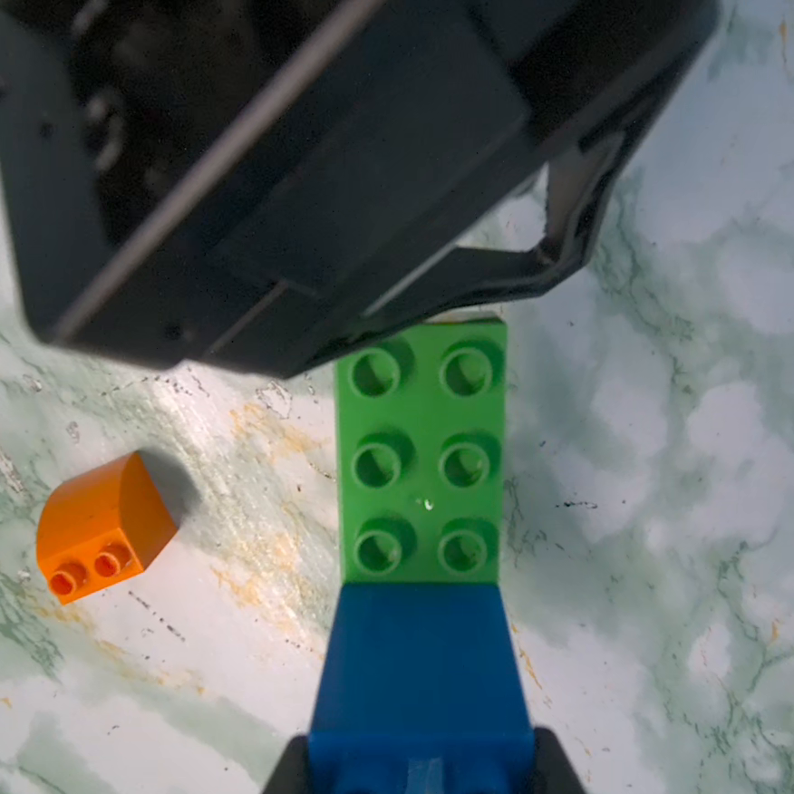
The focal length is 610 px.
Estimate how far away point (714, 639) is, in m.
0.230
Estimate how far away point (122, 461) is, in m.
0.208
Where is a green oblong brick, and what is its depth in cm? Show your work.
Position in the image: (423, 447)
Edges: (420, 325), (420, 583)
Size in pixels = 583 - 325 = 258 px
Actual size ≈ 4.5 cm
Distance from the camera = focal length · actual size / size in pixels = 610 · 4.5 / 258 = 10.6 cm
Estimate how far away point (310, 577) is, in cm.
22.4
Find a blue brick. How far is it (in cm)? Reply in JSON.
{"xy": [419, 672], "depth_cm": 9.4}
